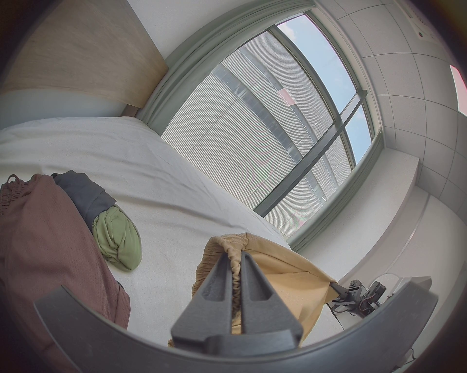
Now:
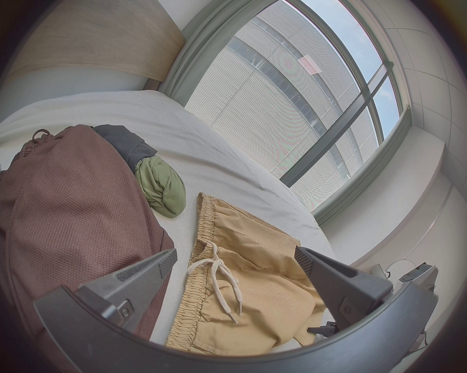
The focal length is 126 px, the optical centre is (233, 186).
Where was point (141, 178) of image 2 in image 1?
[97, 235]
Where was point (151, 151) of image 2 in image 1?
[109, 202]
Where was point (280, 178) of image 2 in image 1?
[257, 206]
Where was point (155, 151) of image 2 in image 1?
[114, 201]
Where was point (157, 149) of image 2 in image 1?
[117, 197]
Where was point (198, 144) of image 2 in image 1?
[166, 182]
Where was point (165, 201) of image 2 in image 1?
[120, 257]
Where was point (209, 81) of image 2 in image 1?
[187, 112]
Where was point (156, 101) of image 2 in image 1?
[130, 130]
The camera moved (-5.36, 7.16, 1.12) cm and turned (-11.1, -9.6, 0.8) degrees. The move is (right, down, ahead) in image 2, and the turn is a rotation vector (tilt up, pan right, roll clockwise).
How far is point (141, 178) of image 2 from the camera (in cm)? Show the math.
In image 1: (97, 235)
Lens distortion: too large to triangulate
Depth ≈ 18.7 cm
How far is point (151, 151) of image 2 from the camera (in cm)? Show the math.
In image 1: (109, 202)
Lens distortion: too large to triangulate
Depth ≈ 23.8 cm
